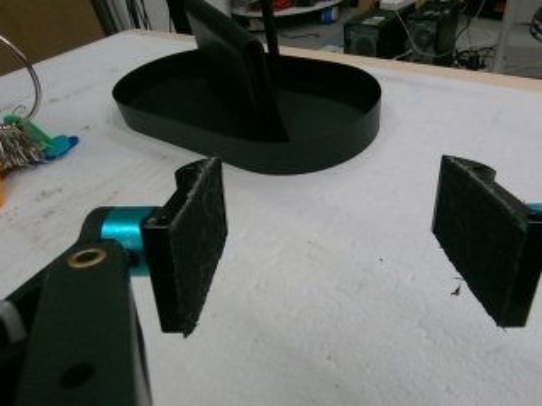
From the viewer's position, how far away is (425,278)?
0.641ft

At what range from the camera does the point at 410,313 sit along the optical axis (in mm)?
182

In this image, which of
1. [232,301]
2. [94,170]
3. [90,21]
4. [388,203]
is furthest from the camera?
[90,21]

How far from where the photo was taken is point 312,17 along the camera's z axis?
3000mm

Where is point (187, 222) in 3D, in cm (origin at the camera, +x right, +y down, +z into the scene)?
(-1.8, 0.4, 8.4)

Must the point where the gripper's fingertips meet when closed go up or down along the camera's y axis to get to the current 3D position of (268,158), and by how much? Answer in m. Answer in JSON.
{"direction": "up", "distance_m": 0.040}

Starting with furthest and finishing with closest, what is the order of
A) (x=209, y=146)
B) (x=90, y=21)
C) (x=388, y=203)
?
(x=90, y=21)
(x=209, y=146)
(x=388, y=203)

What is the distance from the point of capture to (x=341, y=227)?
236mm

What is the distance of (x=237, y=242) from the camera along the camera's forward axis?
24.1 cm

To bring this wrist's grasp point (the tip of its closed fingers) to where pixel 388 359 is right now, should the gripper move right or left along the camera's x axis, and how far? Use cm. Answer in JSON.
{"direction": "right", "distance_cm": 3.7}

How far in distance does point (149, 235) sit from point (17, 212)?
0.290 metres

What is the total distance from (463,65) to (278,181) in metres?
1.906

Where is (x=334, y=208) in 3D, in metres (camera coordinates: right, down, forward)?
(0.044, 0.004, 0.250)

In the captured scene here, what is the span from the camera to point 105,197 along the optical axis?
0.305m

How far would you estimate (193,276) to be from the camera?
0.087m

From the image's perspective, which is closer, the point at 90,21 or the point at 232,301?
the point at 232,301

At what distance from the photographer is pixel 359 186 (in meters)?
0.264

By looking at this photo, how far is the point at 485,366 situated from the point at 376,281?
0.064 metres

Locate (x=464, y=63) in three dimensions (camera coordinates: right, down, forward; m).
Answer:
(0.984, -0.710, 1.782)

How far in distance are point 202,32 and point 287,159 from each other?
0.554ft

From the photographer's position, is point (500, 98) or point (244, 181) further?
point (500, 98)

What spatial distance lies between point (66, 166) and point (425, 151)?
0.316 m

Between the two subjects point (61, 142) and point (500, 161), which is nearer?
point (500, 161)

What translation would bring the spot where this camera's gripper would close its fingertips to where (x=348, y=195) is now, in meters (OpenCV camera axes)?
(0.037, -0.012, 0.147)

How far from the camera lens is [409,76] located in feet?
1.272

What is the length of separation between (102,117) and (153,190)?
0.178m

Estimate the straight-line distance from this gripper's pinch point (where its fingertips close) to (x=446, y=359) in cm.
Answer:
10.3
